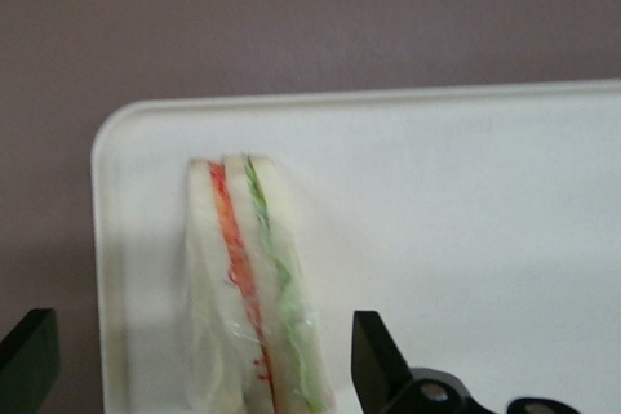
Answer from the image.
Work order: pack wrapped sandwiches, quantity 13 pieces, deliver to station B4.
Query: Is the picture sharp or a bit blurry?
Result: The picture is a bit blurry.
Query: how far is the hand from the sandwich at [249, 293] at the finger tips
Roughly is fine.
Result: I estimate 11 cm.
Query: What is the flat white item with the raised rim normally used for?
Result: Holding or carrying items
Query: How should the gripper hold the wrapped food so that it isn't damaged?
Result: Gently, without squeezing hard
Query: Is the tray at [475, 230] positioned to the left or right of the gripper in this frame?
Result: My answer: right.
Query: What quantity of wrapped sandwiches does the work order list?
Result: The work order lists 13 pieces.
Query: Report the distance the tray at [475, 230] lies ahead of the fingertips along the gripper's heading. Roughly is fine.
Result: Looks like 12 cm.
